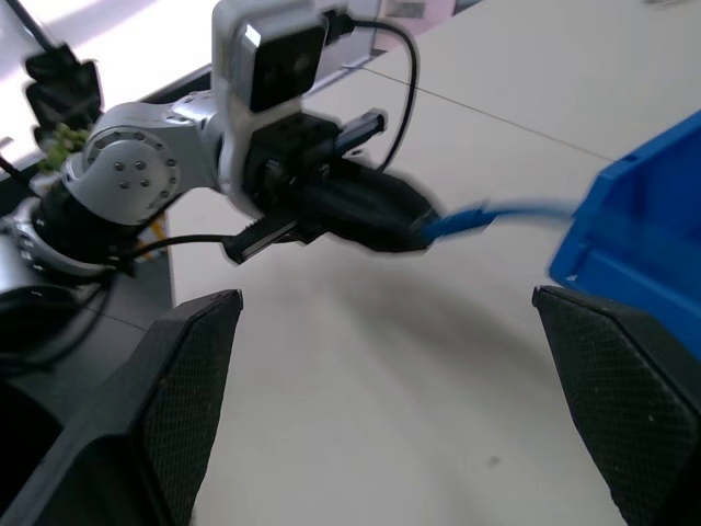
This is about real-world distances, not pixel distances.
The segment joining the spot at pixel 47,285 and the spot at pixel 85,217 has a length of 2.5 in.
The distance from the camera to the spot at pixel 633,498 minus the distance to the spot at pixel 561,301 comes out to -0.9 in.
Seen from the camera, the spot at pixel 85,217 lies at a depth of 10.8 in.
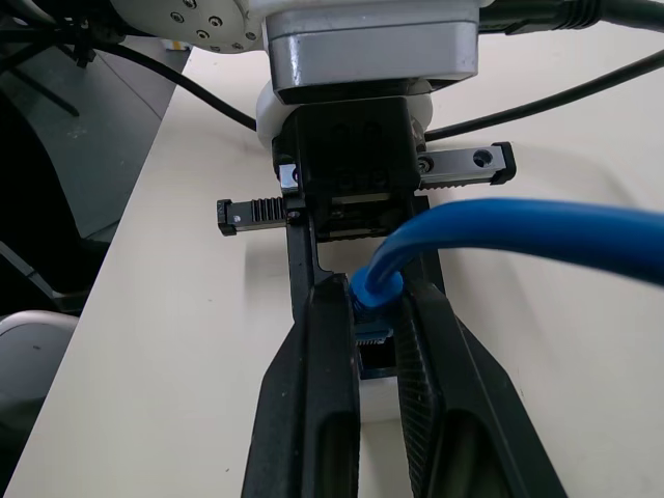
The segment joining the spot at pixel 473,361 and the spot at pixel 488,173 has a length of 3.3 in.
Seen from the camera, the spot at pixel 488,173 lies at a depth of 5.2 in.
